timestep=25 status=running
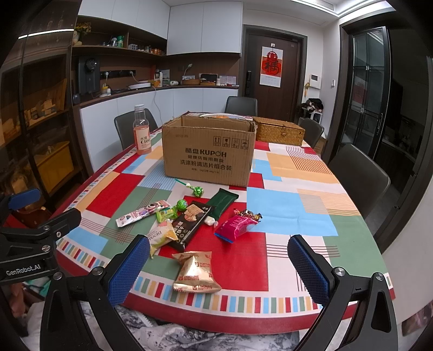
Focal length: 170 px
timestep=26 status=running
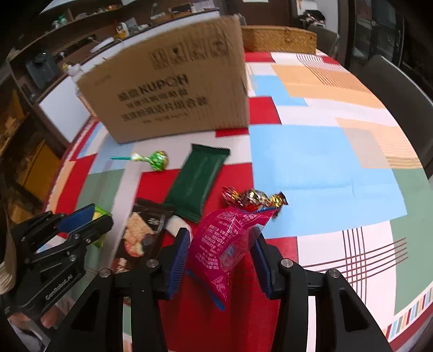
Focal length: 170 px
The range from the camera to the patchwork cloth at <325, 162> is 0.17 m.
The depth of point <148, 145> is 0.24 m.
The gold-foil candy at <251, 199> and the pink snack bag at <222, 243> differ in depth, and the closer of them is the pink snack bag.
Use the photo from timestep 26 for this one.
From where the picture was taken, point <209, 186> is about 0.18 m away.
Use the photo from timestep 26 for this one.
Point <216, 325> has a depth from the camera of 0.11 m.
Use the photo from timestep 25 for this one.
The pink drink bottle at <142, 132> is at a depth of 0.55 m.
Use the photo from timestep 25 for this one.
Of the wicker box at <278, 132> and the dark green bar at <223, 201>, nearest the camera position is the dark green bar.
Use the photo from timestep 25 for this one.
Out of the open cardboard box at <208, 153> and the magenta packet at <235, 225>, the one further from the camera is the open cardboard box.
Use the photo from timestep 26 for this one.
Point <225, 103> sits 0.18 m from the camera.
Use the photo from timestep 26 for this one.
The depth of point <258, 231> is 0.10 m.
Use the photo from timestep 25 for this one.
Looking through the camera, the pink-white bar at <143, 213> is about 0.32 m away.
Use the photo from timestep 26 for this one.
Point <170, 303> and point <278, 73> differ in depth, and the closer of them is point <170, 303>.
